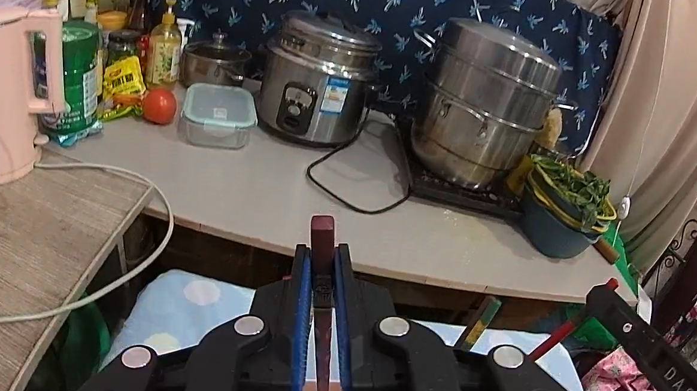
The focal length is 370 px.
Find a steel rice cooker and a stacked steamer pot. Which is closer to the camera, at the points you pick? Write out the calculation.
Steel rice cooker: pixel (314, 86), depth ~ 72.3 cm
Stacked steamer pot: pixel (486, 111), depth ~ 64.4 cm
Depths: 64.4 < 72.3
Closer to the camera: stacked steamer pot
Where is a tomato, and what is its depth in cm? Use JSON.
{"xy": [158, 104], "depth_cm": 70.1}
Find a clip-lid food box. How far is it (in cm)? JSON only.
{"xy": [217, 116], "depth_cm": 67.6}
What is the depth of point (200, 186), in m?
0.592
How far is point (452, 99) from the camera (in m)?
0.670
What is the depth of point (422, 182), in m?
0.725
